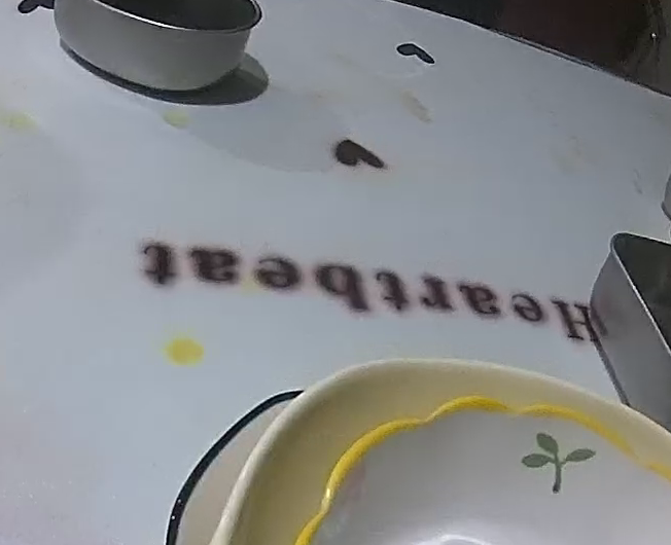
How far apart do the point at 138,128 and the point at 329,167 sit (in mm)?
96

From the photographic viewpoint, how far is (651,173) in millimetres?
537

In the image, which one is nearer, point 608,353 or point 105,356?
point 105,356

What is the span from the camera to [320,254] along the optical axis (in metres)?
0.331

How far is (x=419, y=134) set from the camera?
0.445m

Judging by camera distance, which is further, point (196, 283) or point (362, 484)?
point (196, 283)

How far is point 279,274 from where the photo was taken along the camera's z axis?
0.314 m

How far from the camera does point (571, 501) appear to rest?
204 mm

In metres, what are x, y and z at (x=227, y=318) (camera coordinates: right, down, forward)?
(-0.040, 0.017, 0.286)

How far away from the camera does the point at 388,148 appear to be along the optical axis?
16.48 inches

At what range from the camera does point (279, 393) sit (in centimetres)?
26.5

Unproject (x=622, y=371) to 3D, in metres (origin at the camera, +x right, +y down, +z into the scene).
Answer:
(0.128, 0.040, 0.326)

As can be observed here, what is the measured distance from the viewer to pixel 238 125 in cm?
38.9

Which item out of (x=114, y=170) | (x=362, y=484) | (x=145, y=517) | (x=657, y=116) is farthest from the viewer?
(x=657, y=116)

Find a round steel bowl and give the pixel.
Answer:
(151,13)

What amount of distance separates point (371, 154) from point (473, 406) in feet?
0.759

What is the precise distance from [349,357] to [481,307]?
0.262 ft

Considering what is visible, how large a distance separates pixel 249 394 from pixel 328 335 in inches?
1.84
